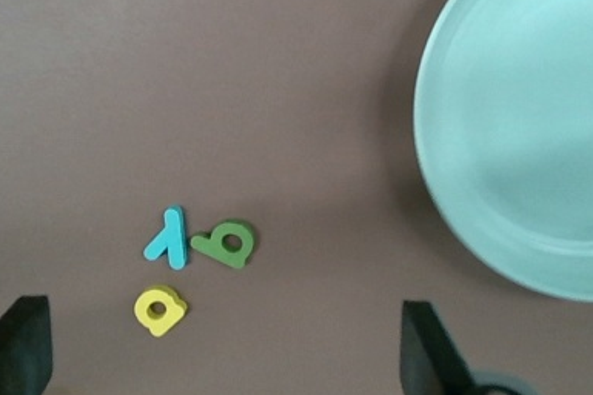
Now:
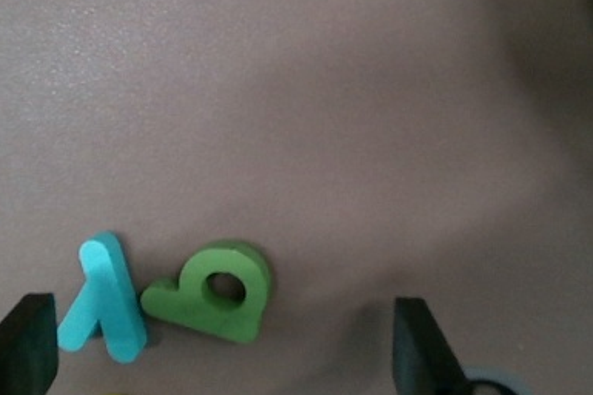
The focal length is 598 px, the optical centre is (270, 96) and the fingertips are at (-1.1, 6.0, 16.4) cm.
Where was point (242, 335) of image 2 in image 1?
[237, 265]
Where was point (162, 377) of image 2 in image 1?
[192, 279]
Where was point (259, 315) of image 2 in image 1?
[247, 256]
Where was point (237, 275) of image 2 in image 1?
[239, 236]
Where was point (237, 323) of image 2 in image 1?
[236, 259]
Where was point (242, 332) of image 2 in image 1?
[237, 263]
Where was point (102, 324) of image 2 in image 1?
[168, 249]
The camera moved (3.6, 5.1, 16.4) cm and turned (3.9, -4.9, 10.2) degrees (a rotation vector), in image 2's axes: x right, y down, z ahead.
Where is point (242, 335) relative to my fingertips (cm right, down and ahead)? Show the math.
Match in image 1: (237, 265)
Lens distortion: small
Corrected for the turn = (237, 265) rotated by (-3.9, 4.9, -10.2) degrees = (323, 309)
Disparity in x = 323 - 242 = 81 px
Pixels from centre = 323 - 270 = 53 px
Depth = (focal length × move right - pixels from centre × move ahead) / disparity = (598 × 3.6 - 53 × 16.4) / 81 = (2152.8 - 869.2) / 81 = 1283.6 / 81 = 15.8 cm
Right of the camera = (x - centre x) × depth / focal length = (242 - 270) × 15.8 / 598 = -0.7 cm
Down from the camera = (y - centre y) × depth / focal length = (335 - 96) × 15.8 / 598 = 6.3 cm
Offset = (right, down, depth) - fingertips = (-0.7, 6.3, 15.8) - (-1.1, 6.0, 16.4) = (0.4, 0.3, -0.6) cm
Between the fingers? yes
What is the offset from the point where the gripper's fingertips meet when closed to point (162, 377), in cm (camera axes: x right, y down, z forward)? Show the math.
Match in image 1: (192, 279)
Lens distortion: small
Corrected for the turn = (192, 279) rotated by (-3.9, 4.9, -10.2) degrees = (280, 330)
Disparity in x = 280 - 162 = 118 px
Pixels from centre = 280 - 270 = 10 px
Depth = (focal length × move right - pixels from centre × move ahead) / disparity = (598 × 3.6 - 10 × 16.4) / 118 = (2152.8 - 164) / 118 = 1988.8 / 118 = 16.9 cm
Right of the camera = (x - centre x) × depth / focal length = (162 - 270) × 16.9 / 598 = -3.1 cm
Down from the camera = (y - centre y) × depth / focal length = (377 - 96) × 16.9 / 598 = 7.9 cm
Offset = (right, down, depth) - fingertips = (-3.1, 7.9, 16.9) - (-1.1, 6.0, 16.4) = (-2.0, 1.9, 0.5) cm
Between the fingers? no
